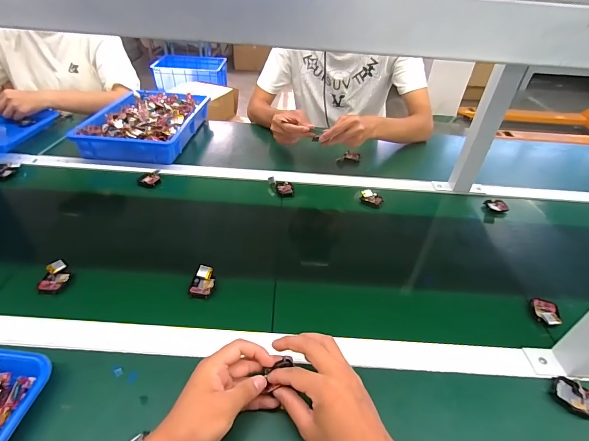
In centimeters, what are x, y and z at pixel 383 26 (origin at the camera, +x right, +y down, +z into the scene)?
(6.3, -13.7, 23.6)

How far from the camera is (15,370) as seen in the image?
0.379m

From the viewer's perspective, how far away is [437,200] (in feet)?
2.735

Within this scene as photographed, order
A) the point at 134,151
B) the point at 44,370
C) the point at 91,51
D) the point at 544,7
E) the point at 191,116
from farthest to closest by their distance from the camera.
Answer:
1. the point at 91,51
2. the point at 191,116
3. the point at 134,151
4. the point at 44,370
5. the point at 544,7

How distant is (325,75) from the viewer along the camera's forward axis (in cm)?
95.4

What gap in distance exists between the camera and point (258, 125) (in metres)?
1.022

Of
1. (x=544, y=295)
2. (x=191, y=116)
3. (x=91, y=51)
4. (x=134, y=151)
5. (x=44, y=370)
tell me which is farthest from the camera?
(x=91, y=51)

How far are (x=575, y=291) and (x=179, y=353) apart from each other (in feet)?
2.020

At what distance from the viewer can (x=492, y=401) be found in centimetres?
40.9

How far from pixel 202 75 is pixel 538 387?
2690 millimetres

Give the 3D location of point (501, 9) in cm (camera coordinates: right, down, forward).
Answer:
(14.0, -14.3, 22.6)

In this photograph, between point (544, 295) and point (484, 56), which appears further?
point (544, 295)

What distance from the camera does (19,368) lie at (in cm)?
38.0

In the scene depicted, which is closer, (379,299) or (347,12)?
(347,12)

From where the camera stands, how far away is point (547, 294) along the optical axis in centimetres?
54.9

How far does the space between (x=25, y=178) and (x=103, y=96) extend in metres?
0.386

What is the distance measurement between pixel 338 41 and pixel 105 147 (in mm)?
706

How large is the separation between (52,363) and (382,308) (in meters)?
0.642

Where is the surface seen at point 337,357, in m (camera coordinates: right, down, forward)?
(0.045, 0.144, 0.351)

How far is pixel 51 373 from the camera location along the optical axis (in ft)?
1.257

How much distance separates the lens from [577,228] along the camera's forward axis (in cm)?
64.5

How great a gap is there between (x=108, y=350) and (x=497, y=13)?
52.8cm
